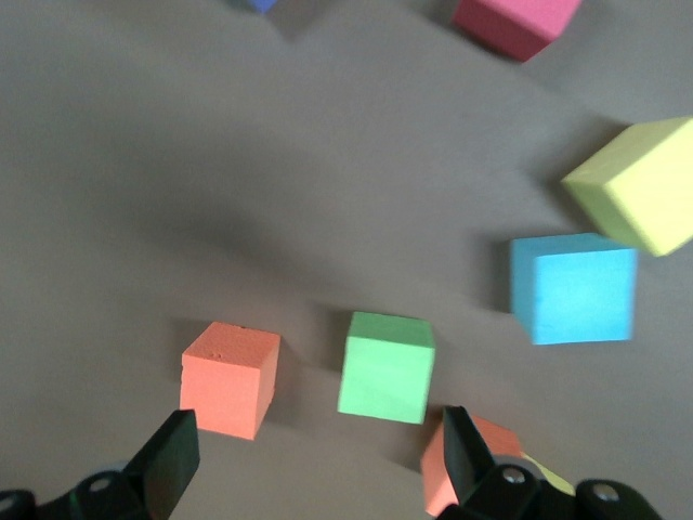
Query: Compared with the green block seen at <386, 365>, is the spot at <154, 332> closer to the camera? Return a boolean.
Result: false
